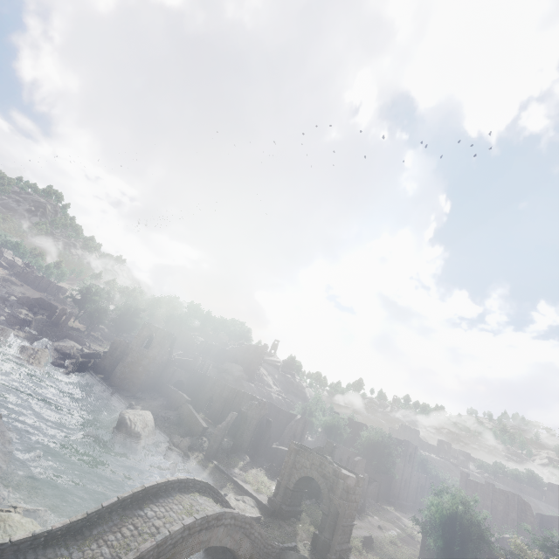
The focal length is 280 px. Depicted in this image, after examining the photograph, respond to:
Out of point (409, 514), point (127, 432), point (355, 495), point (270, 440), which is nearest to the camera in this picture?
point (355, 495)

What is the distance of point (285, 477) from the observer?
28.5 m

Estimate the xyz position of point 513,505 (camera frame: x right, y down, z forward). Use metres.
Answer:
(43.39, 41.93, 51.91)

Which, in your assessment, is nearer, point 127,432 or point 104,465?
point 104,465

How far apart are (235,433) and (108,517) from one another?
34.7 meters

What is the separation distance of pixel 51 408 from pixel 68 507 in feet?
62.8

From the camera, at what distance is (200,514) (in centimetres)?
1501

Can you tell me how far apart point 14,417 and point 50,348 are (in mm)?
33720

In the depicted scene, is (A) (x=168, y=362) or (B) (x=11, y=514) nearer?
(B) (x=11, y=514)

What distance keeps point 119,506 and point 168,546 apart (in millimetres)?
3832

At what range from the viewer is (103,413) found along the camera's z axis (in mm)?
37656

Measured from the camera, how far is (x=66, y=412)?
33969mm

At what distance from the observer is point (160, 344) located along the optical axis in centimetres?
4944

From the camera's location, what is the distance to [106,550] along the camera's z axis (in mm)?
12906

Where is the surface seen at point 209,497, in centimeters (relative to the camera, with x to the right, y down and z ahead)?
(-496, 1536, 1970)

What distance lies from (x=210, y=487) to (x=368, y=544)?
21.1 metres

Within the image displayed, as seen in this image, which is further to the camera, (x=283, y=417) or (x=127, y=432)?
(x=283, y=417)

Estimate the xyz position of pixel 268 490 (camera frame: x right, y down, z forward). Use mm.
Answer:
(-1215, 23466, 31094)

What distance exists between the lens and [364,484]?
163ft

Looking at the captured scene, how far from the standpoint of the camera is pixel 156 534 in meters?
14.0

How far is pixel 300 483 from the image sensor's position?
28469mm

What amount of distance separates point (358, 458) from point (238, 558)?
3592 centimetres

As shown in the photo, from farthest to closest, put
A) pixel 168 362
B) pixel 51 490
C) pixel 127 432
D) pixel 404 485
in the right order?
pixel 404 485
pixel 168 362
pixel 127 432
pixel 51 490
